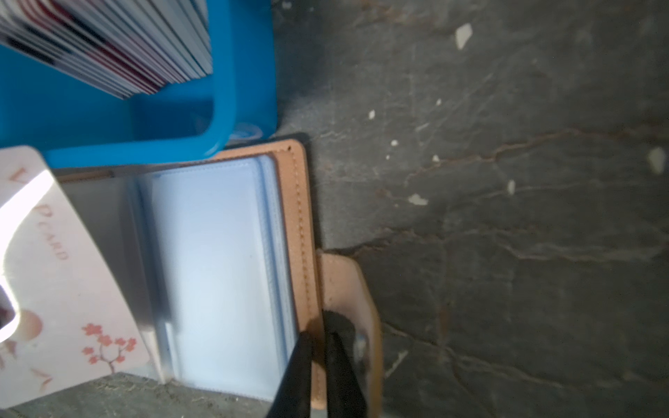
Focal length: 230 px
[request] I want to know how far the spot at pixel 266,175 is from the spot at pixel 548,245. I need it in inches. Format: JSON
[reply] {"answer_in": 3.8}
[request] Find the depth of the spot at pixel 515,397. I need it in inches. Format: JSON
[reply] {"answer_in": 3.2}
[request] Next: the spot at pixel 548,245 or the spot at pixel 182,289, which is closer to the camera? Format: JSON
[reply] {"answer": "spot at pixel 548,245"}
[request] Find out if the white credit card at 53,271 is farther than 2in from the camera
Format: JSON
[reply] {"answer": true}
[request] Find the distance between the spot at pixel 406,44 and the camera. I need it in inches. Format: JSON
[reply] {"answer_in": 3.0}
